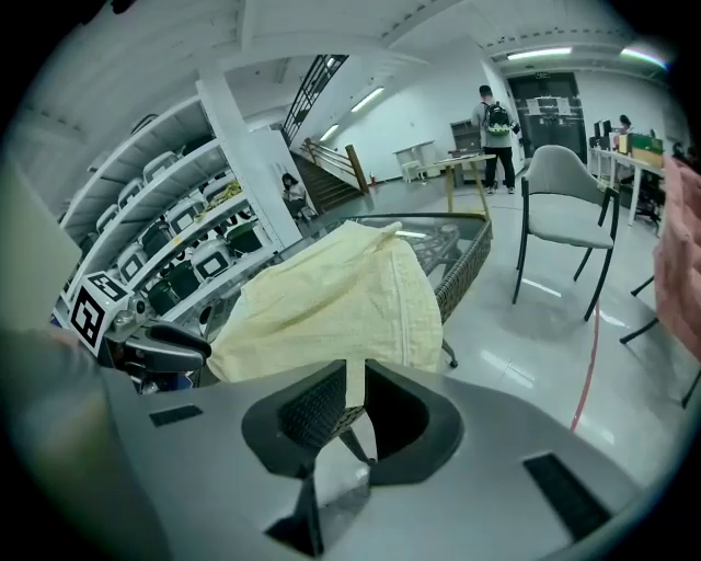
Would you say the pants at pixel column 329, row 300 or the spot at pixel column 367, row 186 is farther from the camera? The spot at pixel column 367, row 186
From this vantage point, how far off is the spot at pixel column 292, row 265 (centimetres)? Roughly 41 cm
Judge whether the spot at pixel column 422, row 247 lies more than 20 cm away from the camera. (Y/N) Y
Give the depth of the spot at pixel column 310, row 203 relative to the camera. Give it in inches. Roughly 131 in
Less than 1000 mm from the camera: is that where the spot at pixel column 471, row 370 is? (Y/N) Y
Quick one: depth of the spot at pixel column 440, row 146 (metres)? Roughly 2.66 m
